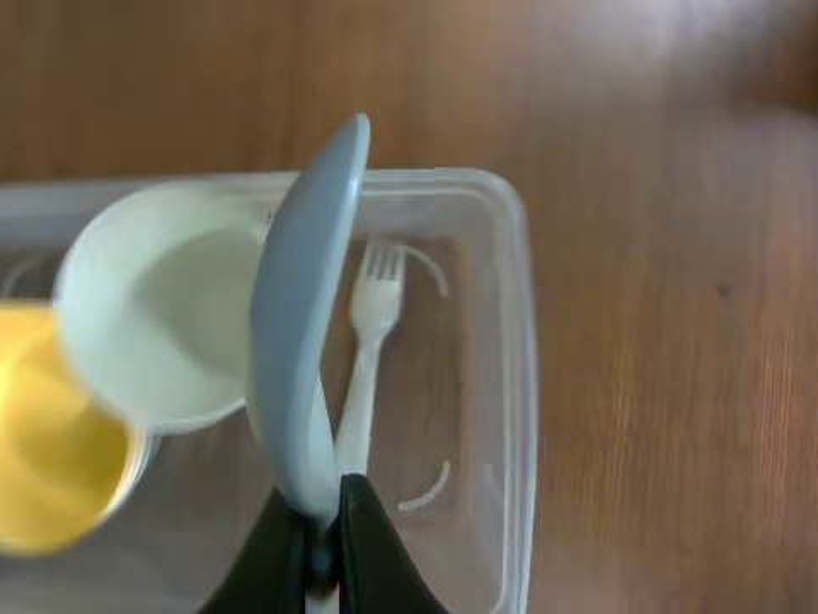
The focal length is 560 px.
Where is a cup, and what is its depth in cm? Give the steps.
Position in the image: (157, 273)
Edge pixels: (137, 427), (172, 182)
Apparent size = √((172 - 137)² + (427 - 182)²) = 247 px
Real size ≈ 8.5 cm
Depth = focal length · real size / apparent size = 560 · 8.5 / 247 = 19.3 cm
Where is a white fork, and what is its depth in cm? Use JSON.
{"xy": [380, 280], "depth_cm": 30.7}
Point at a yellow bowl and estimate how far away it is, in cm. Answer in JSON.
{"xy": [28, 461], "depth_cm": 31.3}
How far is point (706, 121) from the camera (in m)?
0.280
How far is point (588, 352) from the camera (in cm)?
29.2
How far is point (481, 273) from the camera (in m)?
0.300
